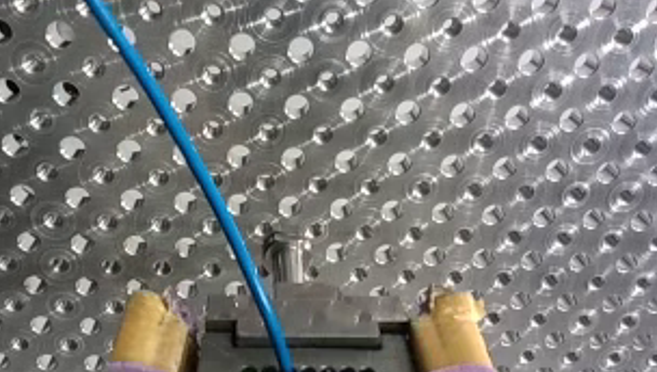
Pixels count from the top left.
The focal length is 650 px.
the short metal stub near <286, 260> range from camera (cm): 25
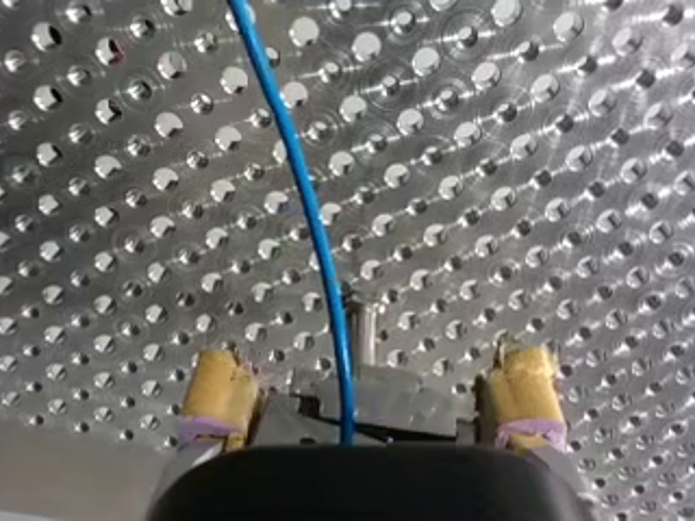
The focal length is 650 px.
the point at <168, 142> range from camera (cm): 24
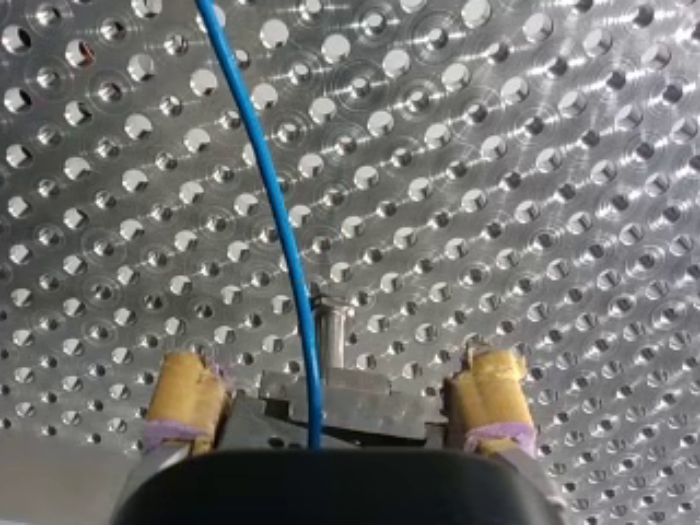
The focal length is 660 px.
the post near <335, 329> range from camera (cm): 25
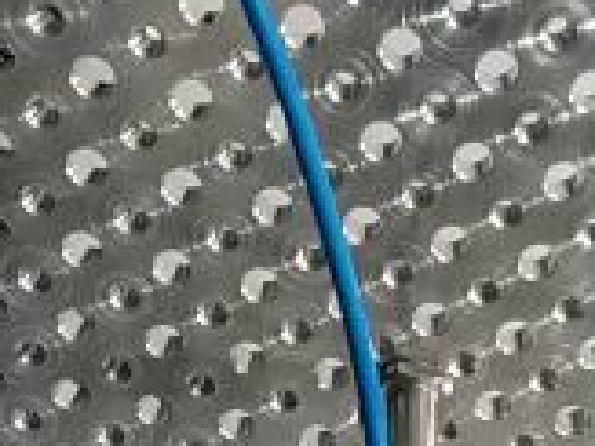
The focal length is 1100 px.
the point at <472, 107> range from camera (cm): 23
